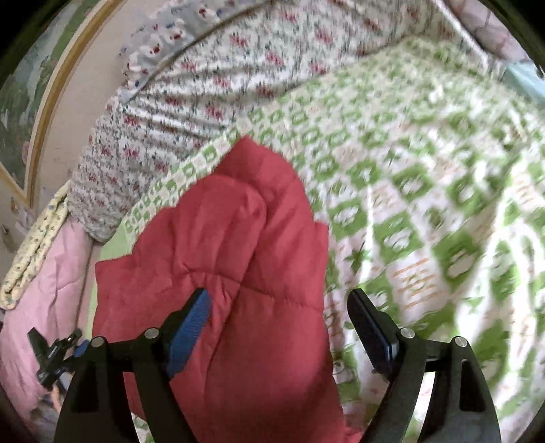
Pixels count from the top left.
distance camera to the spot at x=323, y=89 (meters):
0.38
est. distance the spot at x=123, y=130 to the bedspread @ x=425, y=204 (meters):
0.70
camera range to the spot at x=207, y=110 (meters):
0.47
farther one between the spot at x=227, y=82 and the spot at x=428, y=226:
spot at x=227, y=82
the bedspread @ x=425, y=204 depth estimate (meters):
0.15
